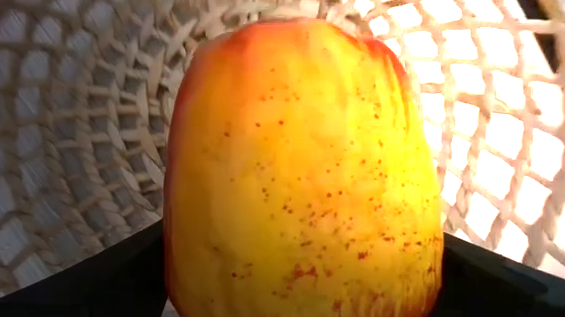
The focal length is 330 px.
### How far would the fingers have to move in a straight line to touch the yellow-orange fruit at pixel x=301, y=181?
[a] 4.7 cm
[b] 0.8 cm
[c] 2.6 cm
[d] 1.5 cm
[a] 4.7 cm

